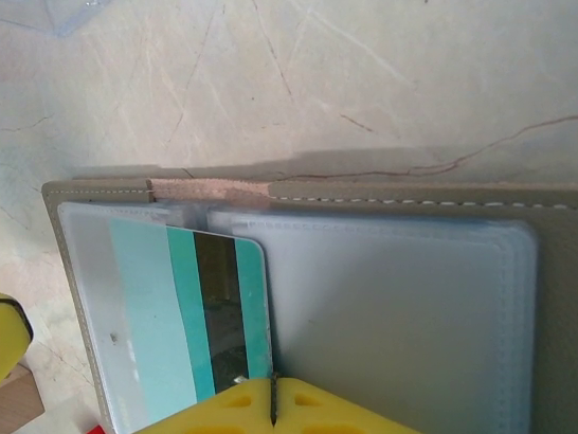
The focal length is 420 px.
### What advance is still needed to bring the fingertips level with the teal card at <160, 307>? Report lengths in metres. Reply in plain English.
The teal card at <160, 307> lies ahead of the gripper tips, along the gripper axis, by 0.024 metres.

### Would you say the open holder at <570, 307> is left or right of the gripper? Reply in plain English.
To center on the open holder at <570, 307>, the arm must translate right.

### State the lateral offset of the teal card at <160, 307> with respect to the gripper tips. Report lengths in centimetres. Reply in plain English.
The side-to-side move that centers the gripper on the teal card at <160, 307> is 3.0 centimetres to the left.

